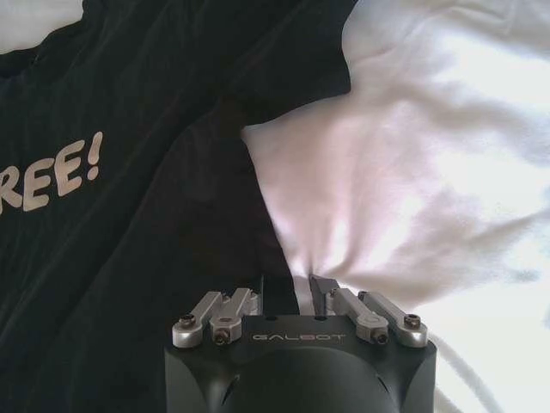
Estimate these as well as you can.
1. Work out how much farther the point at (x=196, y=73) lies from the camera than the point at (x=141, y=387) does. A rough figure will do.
6 centimeters
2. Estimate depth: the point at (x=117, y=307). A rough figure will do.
24 centimeters
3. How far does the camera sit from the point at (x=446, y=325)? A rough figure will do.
18 centimeters
